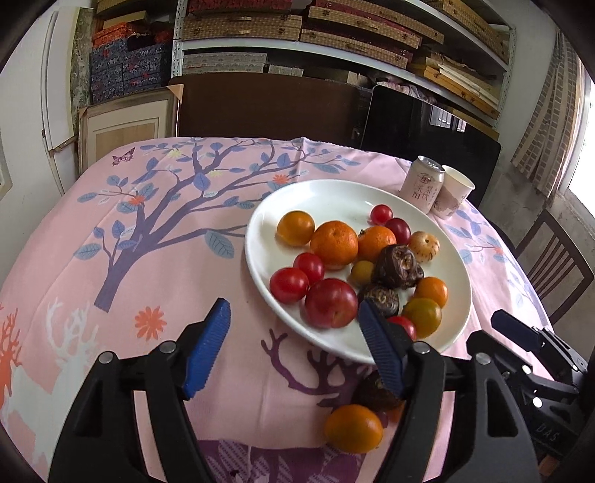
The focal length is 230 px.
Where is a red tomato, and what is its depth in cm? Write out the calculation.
Pixel: (289, 284)
Edge pixels: (275, 271), (302, 298)
Span in the image = √((302 - 275)² + (298 - 271)²) = 38 px
Real span ≈ 2.9 cm
Depth = focal length × real span / span in the image = 230 × 2.9 / 38 = 17.6 cm
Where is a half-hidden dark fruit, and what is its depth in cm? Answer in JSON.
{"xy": [376, 394], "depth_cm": 12.4}
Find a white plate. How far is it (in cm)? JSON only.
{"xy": [335, 199], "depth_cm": 30.8}
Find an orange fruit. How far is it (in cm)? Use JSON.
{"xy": [353, 427], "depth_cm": 10.2}
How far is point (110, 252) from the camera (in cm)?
20.0
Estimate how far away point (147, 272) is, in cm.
19.4
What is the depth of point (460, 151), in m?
0.939
